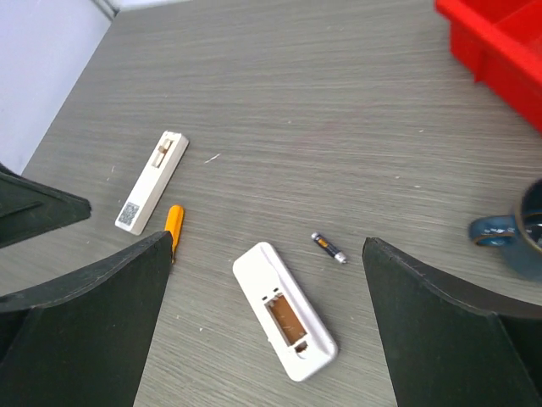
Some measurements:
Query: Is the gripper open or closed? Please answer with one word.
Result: Open
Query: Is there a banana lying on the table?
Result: No, there isn't.
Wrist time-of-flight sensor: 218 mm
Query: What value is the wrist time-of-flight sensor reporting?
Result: 218 mm
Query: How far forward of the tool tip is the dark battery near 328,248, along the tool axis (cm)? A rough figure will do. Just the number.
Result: 9
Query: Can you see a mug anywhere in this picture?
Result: Yes, there is a dark blue mug at the right edge.
